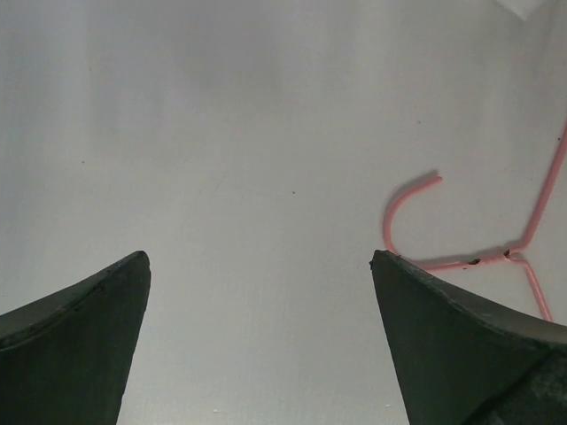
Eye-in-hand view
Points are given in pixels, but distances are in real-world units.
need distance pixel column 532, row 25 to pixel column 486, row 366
26 cm
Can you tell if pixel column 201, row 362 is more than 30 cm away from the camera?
Nope
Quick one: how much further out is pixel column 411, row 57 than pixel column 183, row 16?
4 cm
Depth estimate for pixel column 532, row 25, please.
25 cm
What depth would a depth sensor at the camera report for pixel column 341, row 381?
24 cm
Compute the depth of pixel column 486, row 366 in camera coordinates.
8 cm
